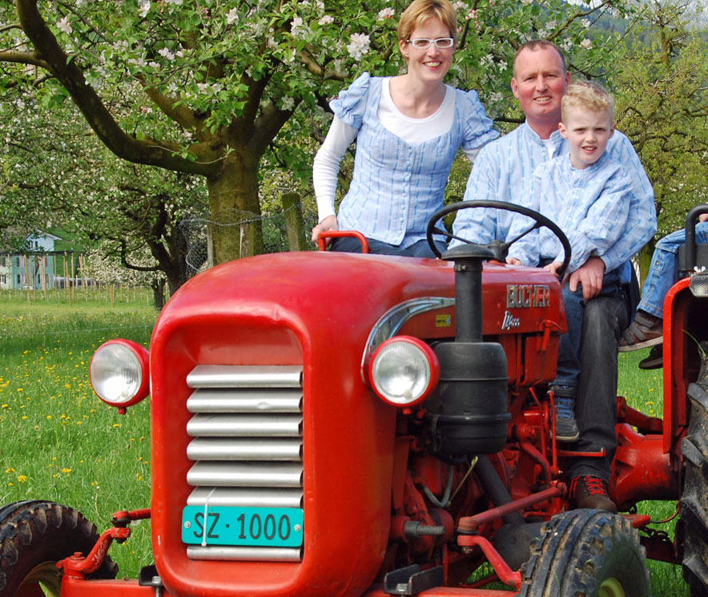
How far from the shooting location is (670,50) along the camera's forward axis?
25098 mm

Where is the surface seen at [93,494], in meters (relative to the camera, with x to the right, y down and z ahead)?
(-1.32, 0.99, 5.46)

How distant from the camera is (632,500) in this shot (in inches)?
158

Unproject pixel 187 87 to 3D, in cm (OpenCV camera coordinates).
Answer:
(-138, -174, 898)

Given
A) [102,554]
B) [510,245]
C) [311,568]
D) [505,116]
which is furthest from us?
[505,116]

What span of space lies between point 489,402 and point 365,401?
34 centimetres

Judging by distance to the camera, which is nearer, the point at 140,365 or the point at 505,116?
the point at 140,365

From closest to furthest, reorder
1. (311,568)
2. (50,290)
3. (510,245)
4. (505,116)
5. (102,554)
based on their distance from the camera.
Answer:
(311,568), (102,554), (510,245), (505,116), (50,290)

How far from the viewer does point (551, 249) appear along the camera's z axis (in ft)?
13.0

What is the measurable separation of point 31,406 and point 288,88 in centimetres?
377

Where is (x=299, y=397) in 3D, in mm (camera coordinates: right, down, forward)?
(-131, 235, 2554)

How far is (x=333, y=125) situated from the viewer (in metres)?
4.55

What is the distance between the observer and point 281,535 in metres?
2.53

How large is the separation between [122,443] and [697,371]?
13.6ft

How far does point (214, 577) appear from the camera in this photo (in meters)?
2.58

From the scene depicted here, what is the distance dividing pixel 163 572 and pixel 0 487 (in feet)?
10.7

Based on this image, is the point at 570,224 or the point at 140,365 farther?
the point at 570,224

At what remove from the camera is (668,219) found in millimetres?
22336

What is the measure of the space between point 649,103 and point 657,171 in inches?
56.6

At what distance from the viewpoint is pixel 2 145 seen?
19.6 meters

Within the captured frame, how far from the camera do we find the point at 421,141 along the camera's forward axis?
4.32 meters

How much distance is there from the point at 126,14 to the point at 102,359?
709 cm

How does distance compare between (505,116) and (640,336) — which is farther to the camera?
(505,116)
